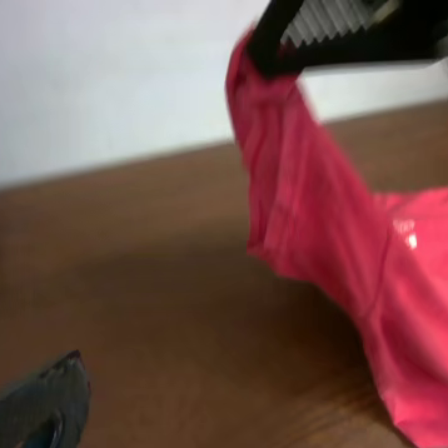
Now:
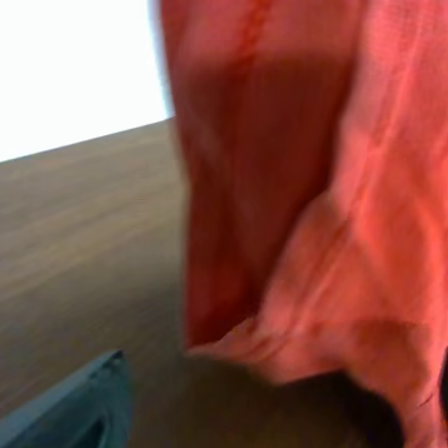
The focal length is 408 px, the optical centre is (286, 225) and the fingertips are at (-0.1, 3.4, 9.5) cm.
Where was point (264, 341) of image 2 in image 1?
[267, 250]
